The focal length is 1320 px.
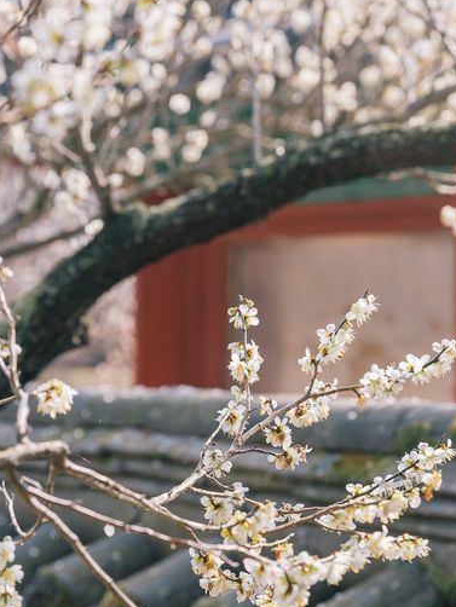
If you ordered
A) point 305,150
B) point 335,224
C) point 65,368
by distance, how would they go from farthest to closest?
point 65,368 → point 335,224 → point 305,150

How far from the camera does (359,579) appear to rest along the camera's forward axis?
2895mm

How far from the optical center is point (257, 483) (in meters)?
3.24

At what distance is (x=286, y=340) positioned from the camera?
23.9ft

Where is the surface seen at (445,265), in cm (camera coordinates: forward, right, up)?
(658, 108, 19)

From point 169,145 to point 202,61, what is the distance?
1.17 metres

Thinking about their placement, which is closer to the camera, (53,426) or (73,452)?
(73,452)

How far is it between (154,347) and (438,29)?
4.69 meters

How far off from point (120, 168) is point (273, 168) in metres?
2.06

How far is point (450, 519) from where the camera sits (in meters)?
2.78

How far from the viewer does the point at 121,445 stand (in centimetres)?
370

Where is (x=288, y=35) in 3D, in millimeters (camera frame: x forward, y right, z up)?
(6656, 302, 1330)

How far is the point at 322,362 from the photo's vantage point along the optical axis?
1.76 meters

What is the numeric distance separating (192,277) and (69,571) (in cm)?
447

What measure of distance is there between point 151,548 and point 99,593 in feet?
1.03

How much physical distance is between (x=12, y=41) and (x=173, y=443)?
1341 millimetres

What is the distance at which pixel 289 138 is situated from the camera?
6.29 m

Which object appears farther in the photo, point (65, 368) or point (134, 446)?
point (65, 368)

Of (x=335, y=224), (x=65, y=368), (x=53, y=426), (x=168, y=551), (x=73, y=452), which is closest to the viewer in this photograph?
(x=73, y=452)

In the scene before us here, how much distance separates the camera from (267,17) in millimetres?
5854

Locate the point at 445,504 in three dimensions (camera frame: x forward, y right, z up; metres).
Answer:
(2.80, 0.46, -0.43)

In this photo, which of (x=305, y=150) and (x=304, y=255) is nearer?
(x=305, y=150)

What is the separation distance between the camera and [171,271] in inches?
301
